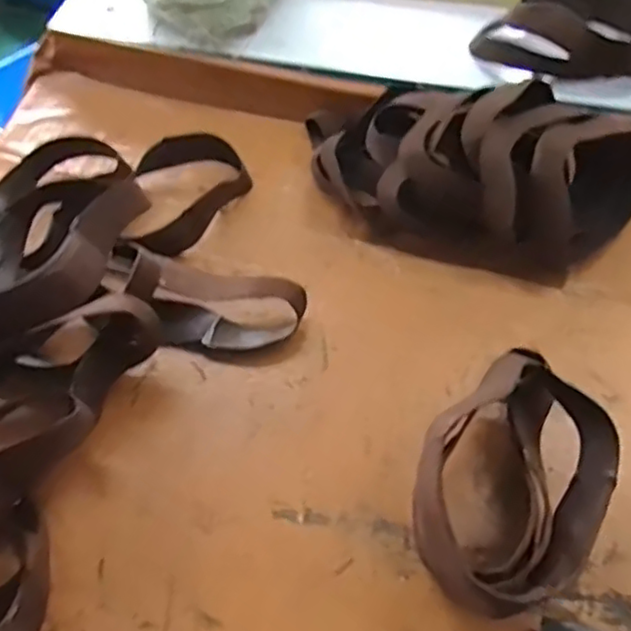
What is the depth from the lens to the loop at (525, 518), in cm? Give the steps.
Edge pixels: (515, 348), (515, 616)
Real span across the line of sight ~ 25.2 cm
Apparent span = 616 - 348 = 268 px
Focal length ~ 660 px
Distance from the camera = focal length * real span / apparent span = 660 * 25.2 / 268 = 62.1 cm
